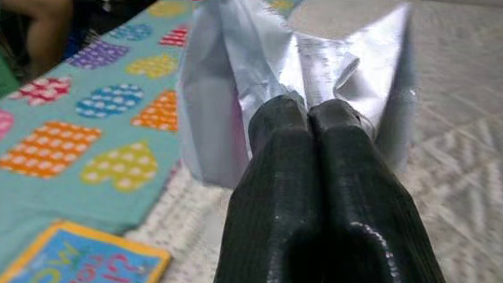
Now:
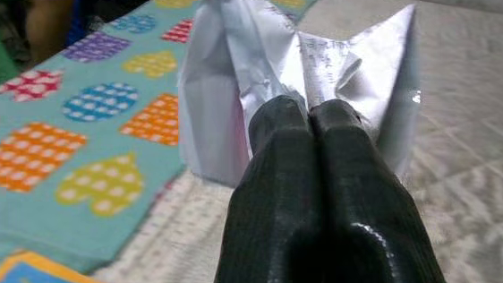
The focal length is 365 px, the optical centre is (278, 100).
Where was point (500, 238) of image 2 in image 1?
[469, 185]
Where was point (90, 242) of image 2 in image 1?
[117, 212]
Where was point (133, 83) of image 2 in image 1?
[137, 83]
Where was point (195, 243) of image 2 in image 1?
[210, 206]
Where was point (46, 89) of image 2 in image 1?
[57, 93]
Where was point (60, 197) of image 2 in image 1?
[85, 179]
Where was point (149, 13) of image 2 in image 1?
[144, 22]
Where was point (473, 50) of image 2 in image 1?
[443, 37]
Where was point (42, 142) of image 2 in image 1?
[61, 137]
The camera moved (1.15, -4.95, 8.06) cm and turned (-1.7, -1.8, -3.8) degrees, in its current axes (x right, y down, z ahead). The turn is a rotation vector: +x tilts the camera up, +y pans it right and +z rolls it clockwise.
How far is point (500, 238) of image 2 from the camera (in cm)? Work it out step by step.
In image 1: (469, 185)
Lens distortion: small
Corrected for the turn = (469, 185) rotated by (1.7, 1.8, 3.8) degrees = (477, 188)
Shift in y = 188 - 238 = -50 px
Pixels from centre = 188 - 100 = 88 px
Depth = (focal length * move down - pixels from centre * move ahead) / shift = (365 * (-4.95) - 88 * 8.06) / (-50) = (-1806.75 - 709.28) / (-50) = -2516.03 / (-50) = 50.3 cm
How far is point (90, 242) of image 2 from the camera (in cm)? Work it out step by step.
In image 1: (117, 212)
Lens distortion: small
Corrected for the turn = (117, 212) rotated by (1.7, 1.8, 3.8) degrees = (125, 189)
Shift in y = 189 - 242 = -53 px
Pixels from centre = 189 - 100 = 89 px
Depth = (focal length * move down - pixels from centre * move ahead) / shift = (365 * (-4.95) - 89 * 8.06) / (-53) = (-1806.75 - 717.34) / (-53) = -2524.09 / (-53) = 47.6 cm
